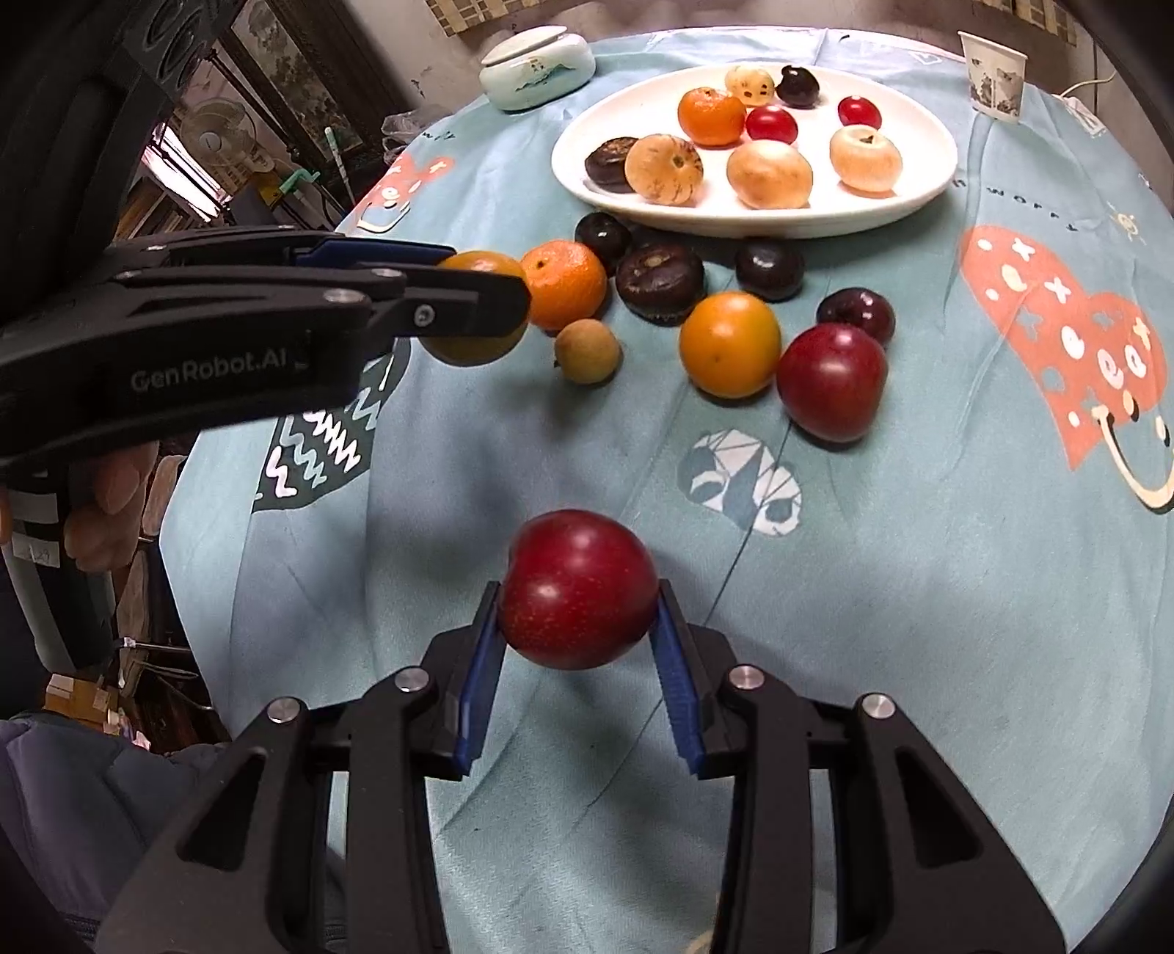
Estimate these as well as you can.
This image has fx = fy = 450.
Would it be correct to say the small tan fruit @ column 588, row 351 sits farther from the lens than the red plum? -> yes
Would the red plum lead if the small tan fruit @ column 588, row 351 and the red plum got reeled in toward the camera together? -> yes
